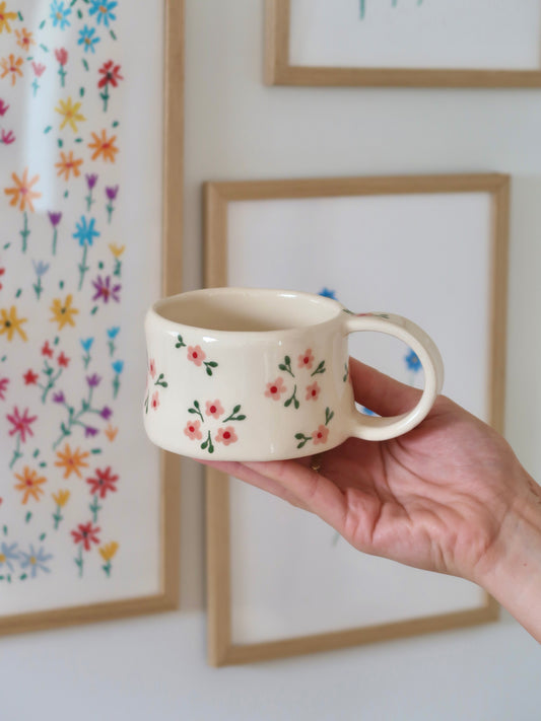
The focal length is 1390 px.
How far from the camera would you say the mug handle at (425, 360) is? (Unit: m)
Approximately 0.623 m

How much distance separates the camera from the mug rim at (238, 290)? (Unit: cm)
Approximately 67.4 cm

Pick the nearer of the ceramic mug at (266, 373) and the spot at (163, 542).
The ceramic mug at (266, 373)

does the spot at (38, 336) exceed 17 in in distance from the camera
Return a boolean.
True

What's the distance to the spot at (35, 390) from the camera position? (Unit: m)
Approximately 0.778 m

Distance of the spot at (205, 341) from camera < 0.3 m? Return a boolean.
False

